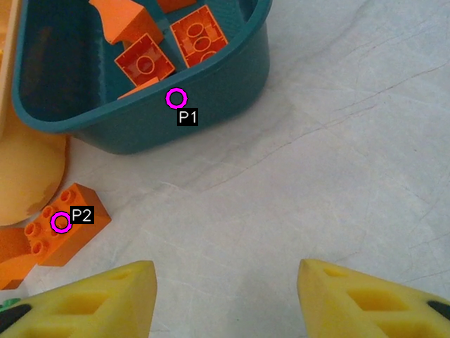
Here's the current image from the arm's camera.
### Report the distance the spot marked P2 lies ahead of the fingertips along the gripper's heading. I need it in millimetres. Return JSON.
{"estimate_mm": 78}

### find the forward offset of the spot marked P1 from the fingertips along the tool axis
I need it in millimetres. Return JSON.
{"estimate_mm": 80}

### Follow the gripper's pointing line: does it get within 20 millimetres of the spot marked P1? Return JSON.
{"estimate": false}

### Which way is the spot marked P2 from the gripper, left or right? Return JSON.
{"estimate": "left"}

